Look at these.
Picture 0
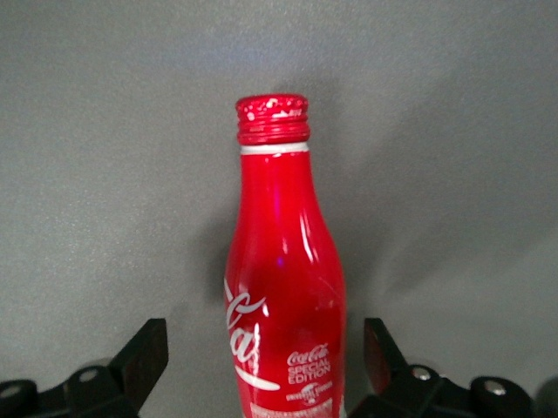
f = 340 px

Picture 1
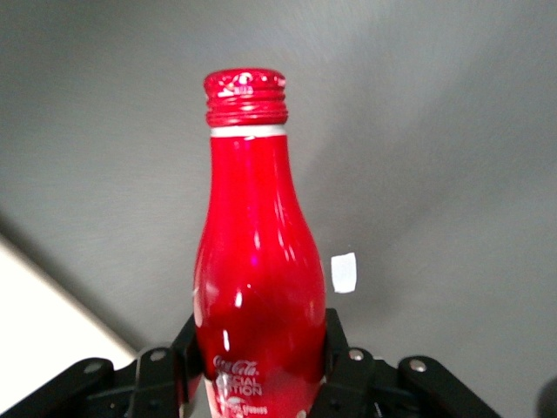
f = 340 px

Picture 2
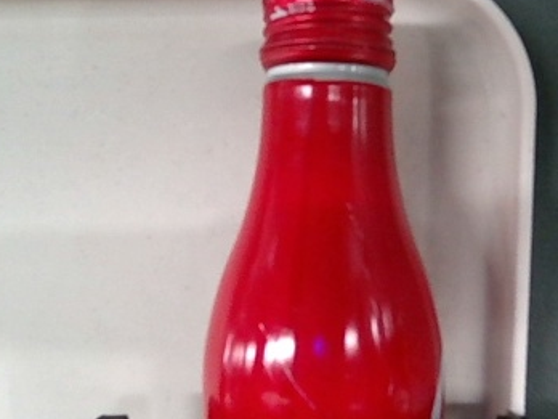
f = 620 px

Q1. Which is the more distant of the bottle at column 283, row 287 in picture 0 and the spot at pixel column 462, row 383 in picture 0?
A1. spot at pixel column 462, row 383 in picture 0

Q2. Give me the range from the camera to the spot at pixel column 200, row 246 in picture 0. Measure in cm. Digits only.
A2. 16.1

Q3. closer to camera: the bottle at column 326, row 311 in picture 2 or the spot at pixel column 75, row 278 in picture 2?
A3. bottle at column 326, row 311 in picture 2

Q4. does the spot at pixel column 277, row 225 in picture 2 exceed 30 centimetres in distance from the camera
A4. No.

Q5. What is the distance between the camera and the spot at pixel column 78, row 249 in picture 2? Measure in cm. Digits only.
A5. 17.5

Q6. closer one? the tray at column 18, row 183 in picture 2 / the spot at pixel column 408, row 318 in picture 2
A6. spot at pixel column 408, row 318 in picture 2

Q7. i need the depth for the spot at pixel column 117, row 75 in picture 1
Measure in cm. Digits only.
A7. 22.0

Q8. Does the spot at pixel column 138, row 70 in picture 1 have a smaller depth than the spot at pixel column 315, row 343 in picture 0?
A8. No.

